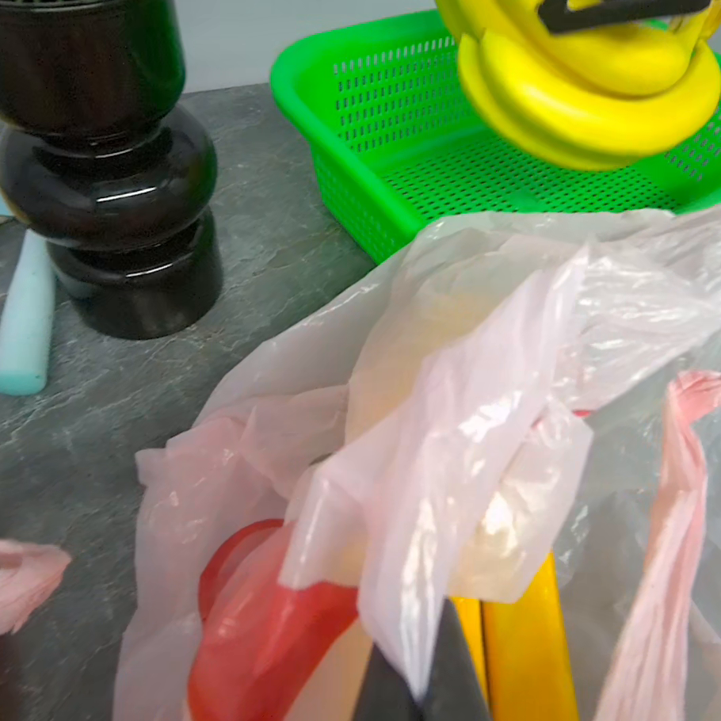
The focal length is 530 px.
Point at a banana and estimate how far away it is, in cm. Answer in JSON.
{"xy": [558, 111], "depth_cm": 27.5}
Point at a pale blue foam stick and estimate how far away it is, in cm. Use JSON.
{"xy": [20, 352], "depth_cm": 28.4}
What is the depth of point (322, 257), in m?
0.387
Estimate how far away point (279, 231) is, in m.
0.397
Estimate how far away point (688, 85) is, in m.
0.297
